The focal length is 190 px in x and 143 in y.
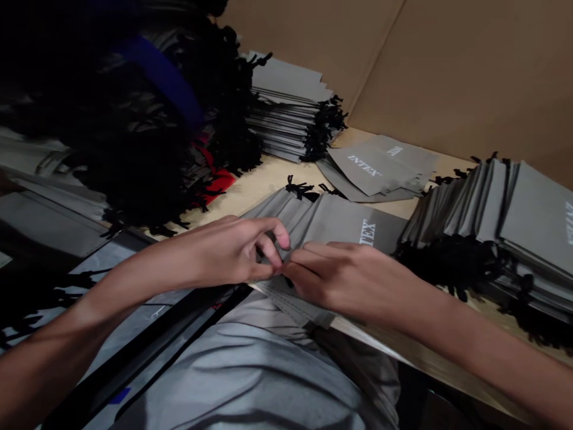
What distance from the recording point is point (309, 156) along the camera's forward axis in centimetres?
38.0

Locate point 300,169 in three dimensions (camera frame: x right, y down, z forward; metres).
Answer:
(0.029, -0.129, 0.396)

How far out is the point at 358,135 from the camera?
1.658ft

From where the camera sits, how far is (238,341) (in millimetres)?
315

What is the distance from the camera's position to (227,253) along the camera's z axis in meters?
0.160

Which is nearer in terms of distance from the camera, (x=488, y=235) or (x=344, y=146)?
(x=488, y=235)

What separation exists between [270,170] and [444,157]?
17.78 inches

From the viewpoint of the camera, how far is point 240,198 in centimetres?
32.3

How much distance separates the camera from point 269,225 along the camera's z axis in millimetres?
197

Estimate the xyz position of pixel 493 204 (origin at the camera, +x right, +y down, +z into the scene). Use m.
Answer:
(0.220, -0.015, 0.198)

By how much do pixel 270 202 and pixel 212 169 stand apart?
11.8 centimetres

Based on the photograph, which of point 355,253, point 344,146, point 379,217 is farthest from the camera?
point 344,146

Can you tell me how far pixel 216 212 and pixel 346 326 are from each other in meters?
0.260

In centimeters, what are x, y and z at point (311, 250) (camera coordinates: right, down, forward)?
(2.6, 4.8, 19.1)

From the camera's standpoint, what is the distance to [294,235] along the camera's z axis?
266 mm

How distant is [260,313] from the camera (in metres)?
0.358

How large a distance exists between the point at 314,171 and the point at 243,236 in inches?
11.24

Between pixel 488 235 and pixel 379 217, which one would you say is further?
pixel 379 217

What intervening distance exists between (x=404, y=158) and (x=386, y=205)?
8.23 inches

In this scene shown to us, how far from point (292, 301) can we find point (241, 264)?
3.94 inches

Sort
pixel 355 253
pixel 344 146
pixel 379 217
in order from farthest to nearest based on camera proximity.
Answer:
pixel 344 146 → pixel 379 217 → pixel 355 253

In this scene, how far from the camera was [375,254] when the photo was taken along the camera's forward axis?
171 mm

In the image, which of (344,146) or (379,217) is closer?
(379,217)
